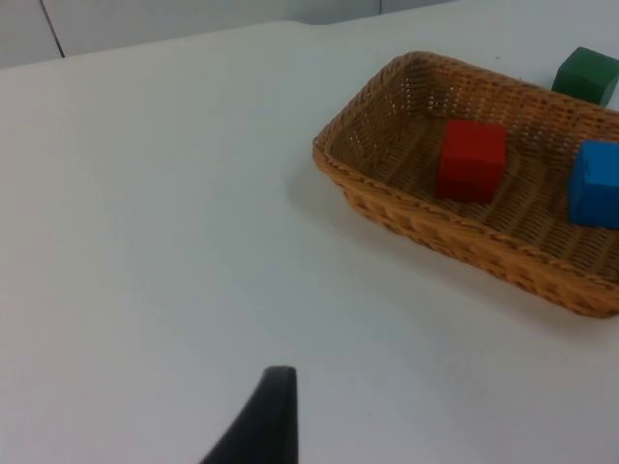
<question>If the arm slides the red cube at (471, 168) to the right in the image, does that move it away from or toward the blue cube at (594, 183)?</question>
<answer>toward</answer>
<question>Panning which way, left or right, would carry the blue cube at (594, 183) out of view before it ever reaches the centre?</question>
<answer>left</answer>
